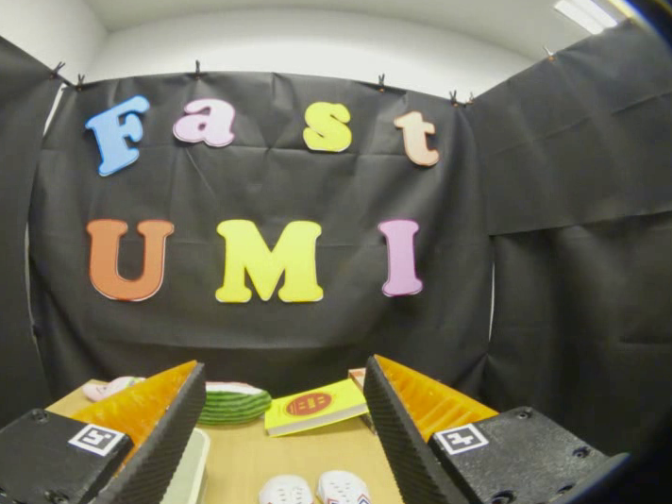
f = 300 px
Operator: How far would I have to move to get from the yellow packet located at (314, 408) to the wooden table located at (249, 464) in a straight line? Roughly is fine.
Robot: 25 cm
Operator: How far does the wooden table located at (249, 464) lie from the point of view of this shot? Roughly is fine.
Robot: 49 cm
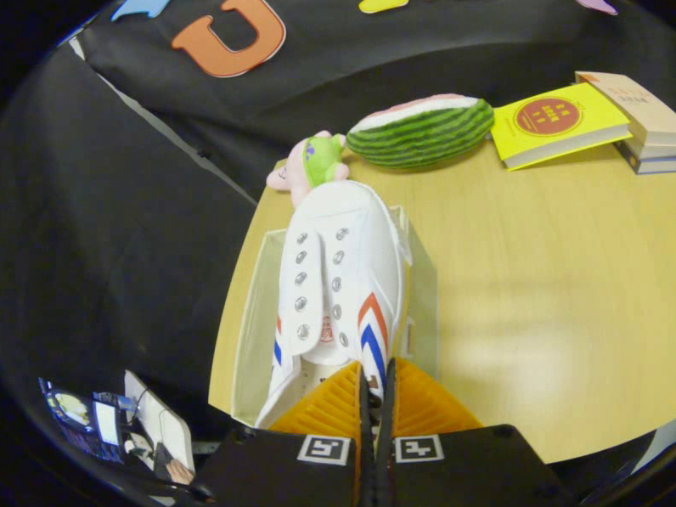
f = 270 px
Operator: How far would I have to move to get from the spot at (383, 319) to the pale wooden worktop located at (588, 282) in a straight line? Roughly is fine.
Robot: 33 cm
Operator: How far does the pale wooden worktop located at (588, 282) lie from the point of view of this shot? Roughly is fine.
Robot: 25 cm
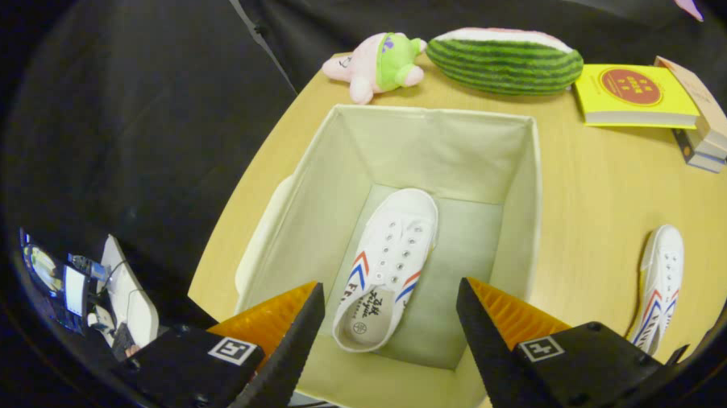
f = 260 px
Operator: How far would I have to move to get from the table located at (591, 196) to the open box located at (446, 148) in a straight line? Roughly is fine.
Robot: 25 cm
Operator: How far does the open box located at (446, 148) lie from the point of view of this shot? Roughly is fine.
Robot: 23 cm
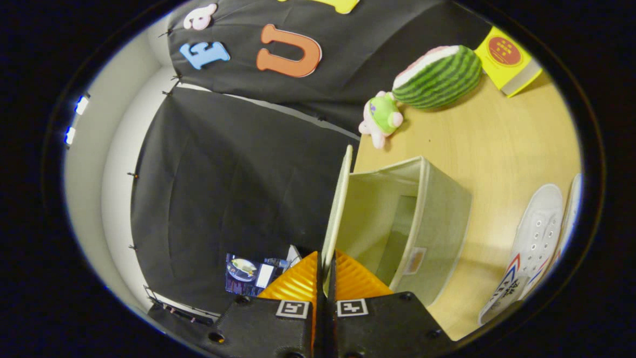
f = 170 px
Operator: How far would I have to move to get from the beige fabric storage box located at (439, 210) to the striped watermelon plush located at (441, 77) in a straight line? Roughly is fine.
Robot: 31 cm
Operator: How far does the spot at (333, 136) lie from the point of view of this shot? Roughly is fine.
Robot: 107 cm
